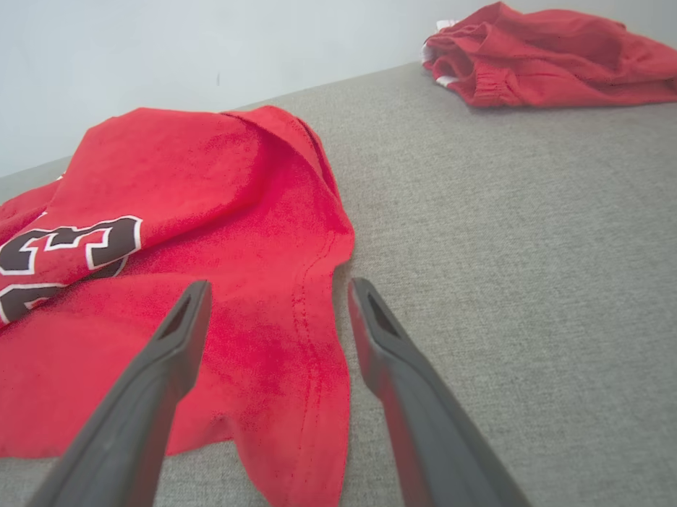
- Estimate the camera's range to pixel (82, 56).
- 50.0 centimetres
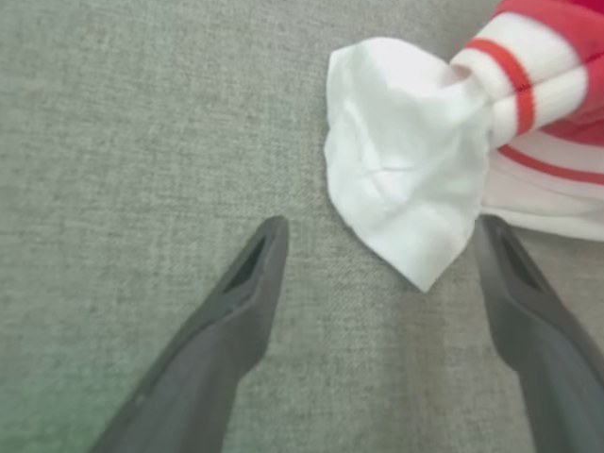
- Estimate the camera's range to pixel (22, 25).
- 12.5 centimetres
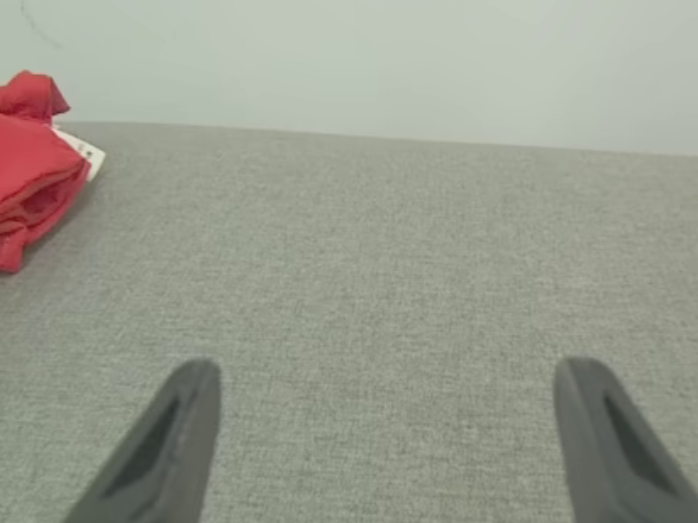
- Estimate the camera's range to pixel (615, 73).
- 61.5 centimetres
